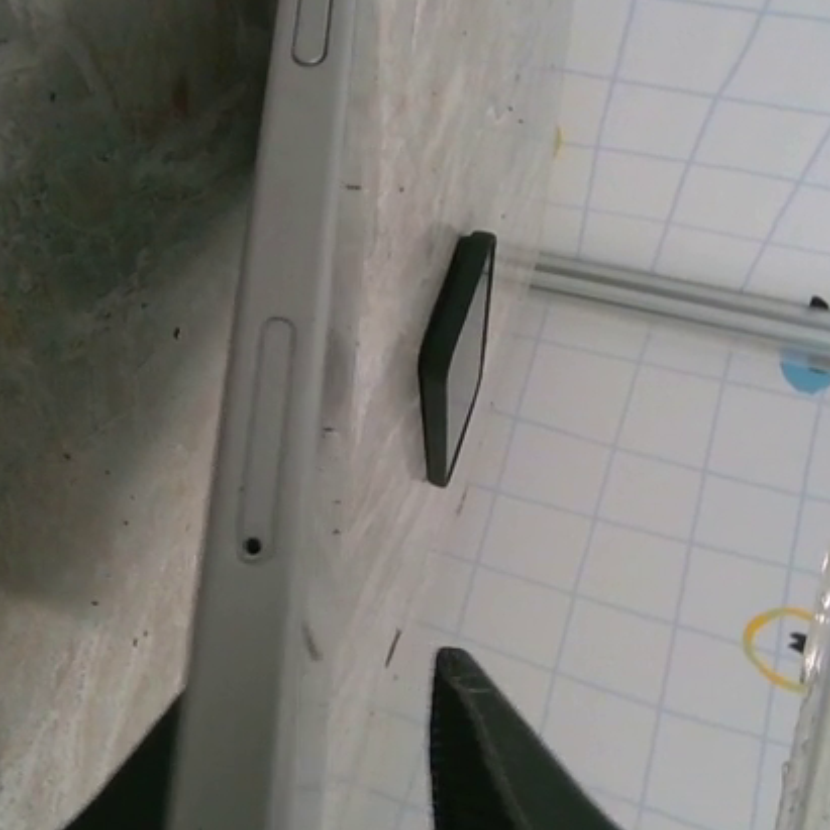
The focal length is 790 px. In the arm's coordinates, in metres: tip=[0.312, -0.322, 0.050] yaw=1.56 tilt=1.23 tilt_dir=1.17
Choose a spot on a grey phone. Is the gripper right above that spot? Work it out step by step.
Grey phone: at (271, 439)
Where the gripper would land: (38, 582)
Error right in the picture ≈ 0.006 m
Error up in the picture ≈ 0.037 m
Picture right, in the arm's axes = (cos(yaw), sin(yaw)) = (cos(1.56), sin(1.56)) = (0.011, 1.000)
Picture up, in the arm's axes = (-sin(yaw), cos(yaw)) = (-1.000, 0.011)
Move = error right × picture right + error up × picture up = 0.006 × (0.011, 1.000) + 0.037 × (-1.000, 0.011) = (-0.037, 0.006) m
New position = tip + move = (0.312, -0.322) + (-0.037, 0.006) = (0.275, -0.316) m
Distance to move = √((-0.037)² + 0.006²) = 0.037 m
Lined up (within 0.02 m)? 0.037 ≥ 0.02, so no
